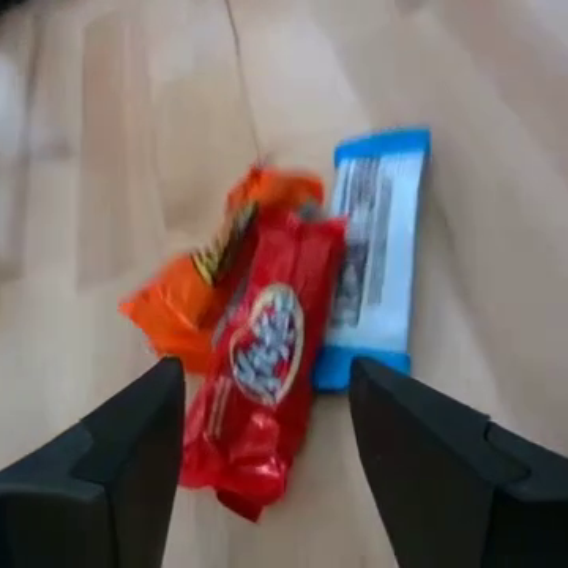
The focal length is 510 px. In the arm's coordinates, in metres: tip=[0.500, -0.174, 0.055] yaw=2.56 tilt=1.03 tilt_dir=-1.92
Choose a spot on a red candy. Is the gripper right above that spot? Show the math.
Red candy: at (246, 415)
Going straight down, the gripper lands at: (316, 446)
Error right in the image ≈ -0.015 m
Error up in the image ≈ 0.007 m
Image right, in the arm's axes = (cos(yaw), sin(yaw)) = (cos(2.56), sin(2.56)) = (-0.836, 0.549)
Image up, in the arm's axes = (-sin(yaw), cos(yaw)) = (-0.549, -0.836)
Move = error right * image right + error up * image up = -0.015 * (-0.836, 0.549) + 0.007 * (-0.549, -0.836) = (0.009, -0.014) m
Target = tip + move = (0.500, -0.174) + (0.009, -0.014) = (0.509, -0.188) m
Distance to move = sqrt(0.009^2 + (-0.014)^2) = 0.017 m
Lined up (within 0.02 m)? 0.017 < 0.02, so yes
